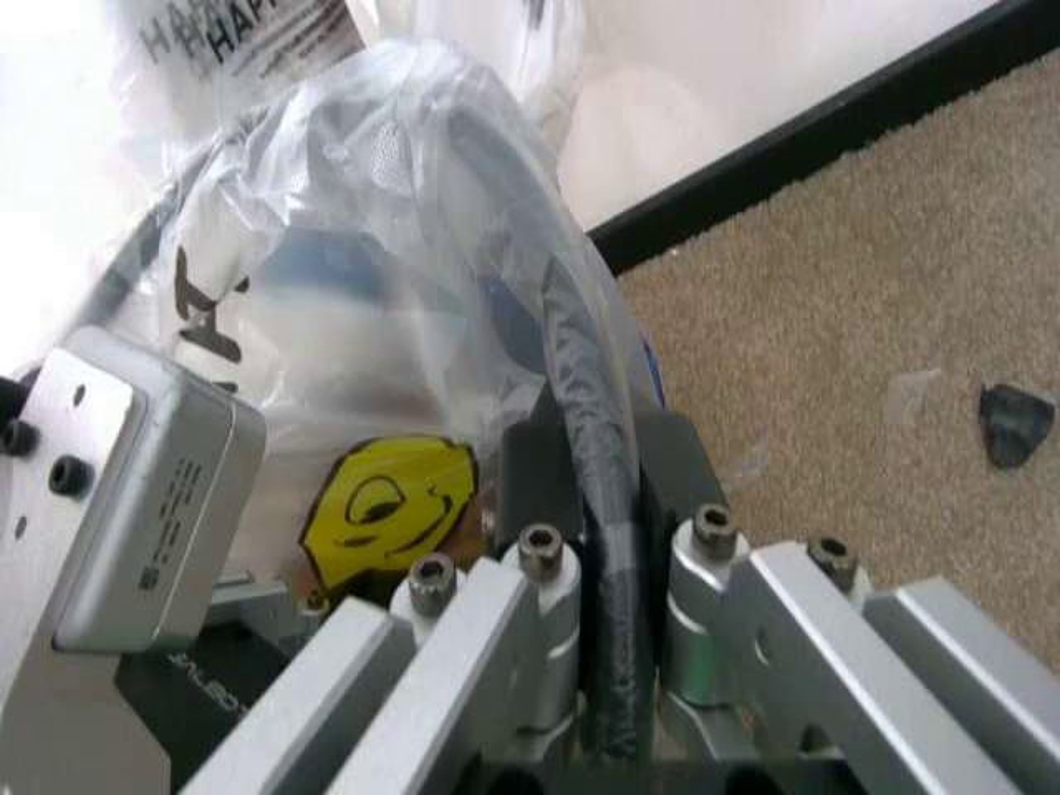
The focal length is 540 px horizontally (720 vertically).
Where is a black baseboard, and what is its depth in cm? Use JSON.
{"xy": [683, 207], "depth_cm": 46.5}
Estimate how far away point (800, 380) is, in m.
0.403
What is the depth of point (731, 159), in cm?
44.2
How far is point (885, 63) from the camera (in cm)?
40.3
